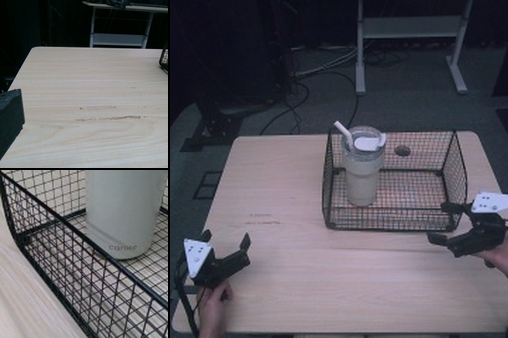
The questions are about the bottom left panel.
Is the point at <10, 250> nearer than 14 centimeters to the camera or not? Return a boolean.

false

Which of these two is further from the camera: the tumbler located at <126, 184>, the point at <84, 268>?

the point at <84, 268>

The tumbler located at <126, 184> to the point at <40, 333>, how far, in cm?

15.8 centimeters

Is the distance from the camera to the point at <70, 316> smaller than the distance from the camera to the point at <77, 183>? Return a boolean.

true

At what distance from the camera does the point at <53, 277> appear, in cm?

30.3 centimeters

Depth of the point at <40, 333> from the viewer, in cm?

24.7 centimeters

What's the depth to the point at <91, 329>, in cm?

24.3 centimeters

